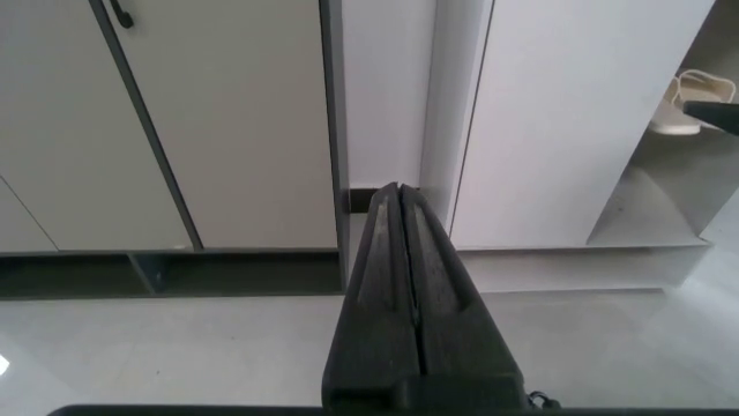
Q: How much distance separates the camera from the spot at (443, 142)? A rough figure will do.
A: 62 cm
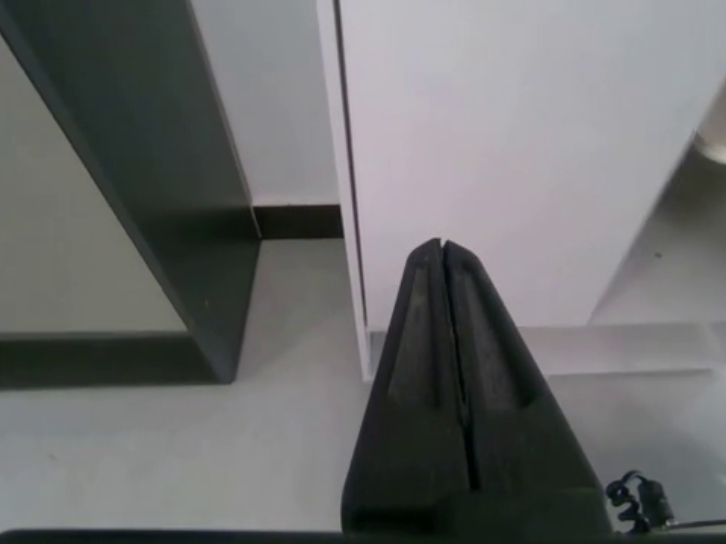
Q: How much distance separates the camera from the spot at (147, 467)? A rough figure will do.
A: 59 cm
